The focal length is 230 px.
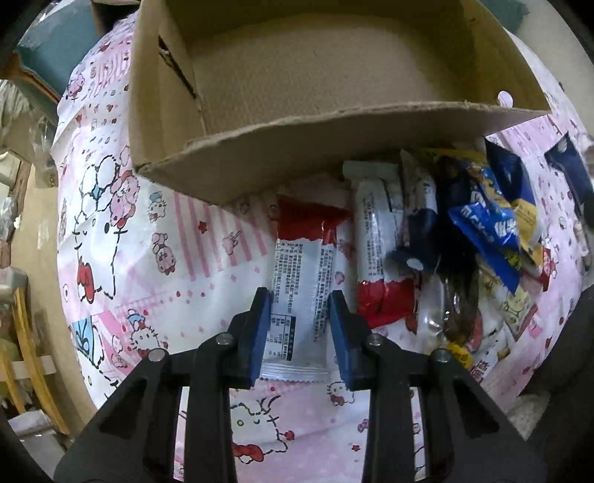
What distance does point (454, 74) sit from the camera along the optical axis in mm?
159

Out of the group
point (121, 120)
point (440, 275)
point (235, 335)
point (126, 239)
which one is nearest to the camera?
point (235, 335)

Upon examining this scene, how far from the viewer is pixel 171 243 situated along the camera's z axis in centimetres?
13.4

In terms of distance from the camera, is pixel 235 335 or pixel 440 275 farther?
pixel 440 275

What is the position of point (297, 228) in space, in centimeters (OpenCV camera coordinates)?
(-0.1, -0.5, 12.2)

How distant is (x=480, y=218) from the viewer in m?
0.084

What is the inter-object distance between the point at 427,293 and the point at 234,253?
0.118 meters

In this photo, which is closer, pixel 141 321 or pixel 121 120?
pixel 141 321

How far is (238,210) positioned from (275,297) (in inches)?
2.43

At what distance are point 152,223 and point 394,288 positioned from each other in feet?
0.529

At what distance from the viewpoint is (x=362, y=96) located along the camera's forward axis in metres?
0.152

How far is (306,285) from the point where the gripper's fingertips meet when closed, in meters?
0.020

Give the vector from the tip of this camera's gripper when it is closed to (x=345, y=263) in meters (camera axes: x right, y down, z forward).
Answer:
(0.029, -0.020, 0.005)

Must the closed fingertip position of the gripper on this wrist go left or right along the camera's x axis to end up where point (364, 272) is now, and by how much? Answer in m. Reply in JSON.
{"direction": "right", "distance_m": 0.036}

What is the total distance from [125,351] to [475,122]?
0.873 feet

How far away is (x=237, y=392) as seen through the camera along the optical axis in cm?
11.4

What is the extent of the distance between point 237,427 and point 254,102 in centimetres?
22.6

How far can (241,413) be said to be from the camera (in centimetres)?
11.0

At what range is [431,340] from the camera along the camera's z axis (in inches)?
4.34

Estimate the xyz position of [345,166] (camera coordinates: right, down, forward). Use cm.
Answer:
(2.9, -4.5, 13.8)

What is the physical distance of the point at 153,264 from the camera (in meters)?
0.129

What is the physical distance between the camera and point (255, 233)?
0.139m

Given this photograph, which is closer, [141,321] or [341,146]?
[341,146]

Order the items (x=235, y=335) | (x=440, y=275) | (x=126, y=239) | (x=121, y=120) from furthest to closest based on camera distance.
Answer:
(x=121, y=120), (x=126, y=239), (x=440, y=275), (x=235, y=335)

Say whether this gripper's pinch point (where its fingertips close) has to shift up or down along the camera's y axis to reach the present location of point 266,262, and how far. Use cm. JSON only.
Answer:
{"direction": "up", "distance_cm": 2.0}

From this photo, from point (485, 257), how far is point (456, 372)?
0.208 feet

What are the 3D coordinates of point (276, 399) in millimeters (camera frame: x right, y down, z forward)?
(-13, 97, 113)
